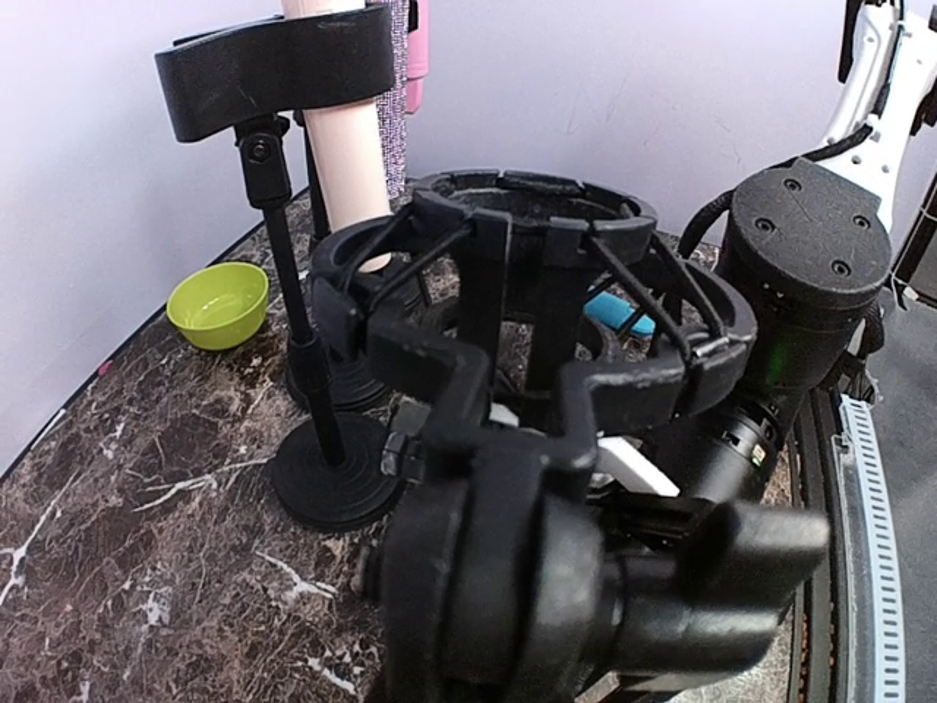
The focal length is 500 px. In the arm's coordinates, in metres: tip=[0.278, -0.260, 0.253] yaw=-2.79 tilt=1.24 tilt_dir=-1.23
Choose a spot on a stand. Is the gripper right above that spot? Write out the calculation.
Stand: pixel (498, 588)
Going straight down, the gripper lands at: (468, 619)
Offset right in the picture ≈ 0.002 m
Offset up in the picture ≈ -0.009 m (measured in the arm's xy plane; from this camera angle, the point appears above the landing spot)
Picture right, in the arm's axes = (cos(yaw), sin(yaw)) = (cos(-2.79), sin(-2.79)) = (-0.939, -0.344)
Picture up, in the arm's axes = (-sin(yaw), cos(yaw)) = (0.344, -0.939)
Move = offset right × picture right + offset up × picture up = 0.002 × (-0.939, -0.344) + (-0.009) × (0.344, -0.939) = (-0.005, 0.008) m
New position = tip + move = (0.278, -0.260) + (-0.005, 0.008) = (0.273, -0.252) m
Length of the move = √((-0.005)² + 0.008²) = 0.009 m
Lined up (within 0.02 m)? 0.009 < 0.02, so yes
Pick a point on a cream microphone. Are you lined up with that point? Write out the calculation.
Cream microphone: pixel (344, 119)
Going straight down, the gripper lands at: (468, 619)
Offset right in the picture ≈ -0.052 m
Offset up in the picture ≈ 0.180 m
Picture right, in the arm's axes = (cos(yaw), sin(yaw)) = (cos(-2.79), sin(-2.79)) = (-0.939, -0.344)
Picture up, in the arm's axes = (-sin(yaw), cos(yaw)) = (0.344, -0.939)
Move = offset right × picture right + offset up × picture up = -0.052 × (-0.939, -0.344) + 0.180 × (0.344, -0.939) = (0.111, -0.151) m
New position = tip + move = (0.278, -0.260) + (0.111, -0.151) = (0.389, -0.411) m
Length of the move = √(0.111² + (-0.151)²) = 0.187 m
Lined up (within 0.02 m)? 0.187 ≥ 0.02, so no
